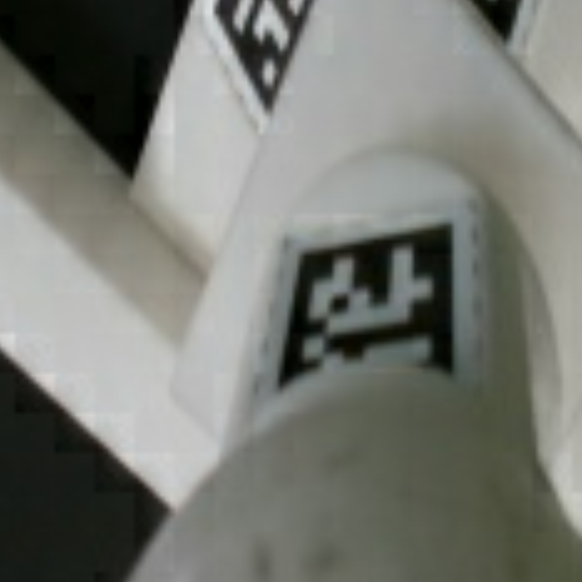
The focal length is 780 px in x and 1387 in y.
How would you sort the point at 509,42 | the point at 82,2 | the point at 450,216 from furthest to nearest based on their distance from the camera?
the point at 82,2, the point at 509,42, the point at 450,216

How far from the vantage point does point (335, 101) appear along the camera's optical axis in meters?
0.115

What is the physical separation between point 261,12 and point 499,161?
61mm

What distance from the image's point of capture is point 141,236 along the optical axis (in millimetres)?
176

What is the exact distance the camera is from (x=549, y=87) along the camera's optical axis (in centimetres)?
15.5

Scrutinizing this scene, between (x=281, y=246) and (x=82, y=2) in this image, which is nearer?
(x=281, y=246)

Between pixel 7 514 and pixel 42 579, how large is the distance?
0.047 ft

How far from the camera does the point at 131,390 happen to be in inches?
6.53

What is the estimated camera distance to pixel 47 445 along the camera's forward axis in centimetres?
20.8

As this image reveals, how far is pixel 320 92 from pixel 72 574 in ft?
0.446

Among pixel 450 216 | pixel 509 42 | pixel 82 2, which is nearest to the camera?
pixel 450 216

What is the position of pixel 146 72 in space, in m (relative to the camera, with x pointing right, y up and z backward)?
(-0.033, 0.028, -0.181)

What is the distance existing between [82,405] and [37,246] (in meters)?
0.022

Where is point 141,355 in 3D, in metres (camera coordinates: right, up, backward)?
(-0.031, -0.008, -0.164)

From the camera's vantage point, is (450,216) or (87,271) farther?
(87,271)

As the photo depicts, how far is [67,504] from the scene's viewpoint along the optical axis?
21.2cm

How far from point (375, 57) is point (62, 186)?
0.081m

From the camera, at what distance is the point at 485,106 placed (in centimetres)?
11.4

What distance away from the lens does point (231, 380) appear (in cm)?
12.7

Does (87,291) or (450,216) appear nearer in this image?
(450,216)

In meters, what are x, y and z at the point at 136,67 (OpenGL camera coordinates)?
(-0.035, 0.029, -0.181)

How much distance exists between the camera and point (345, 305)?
101 mm
